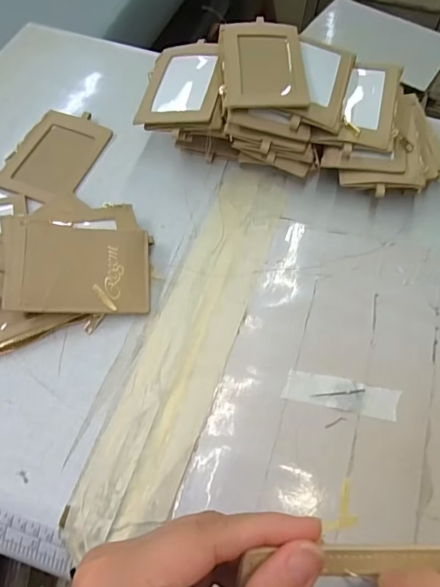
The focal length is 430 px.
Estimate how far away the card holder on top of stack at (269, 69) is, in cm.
39.2
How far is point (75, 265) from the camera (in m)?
0.35
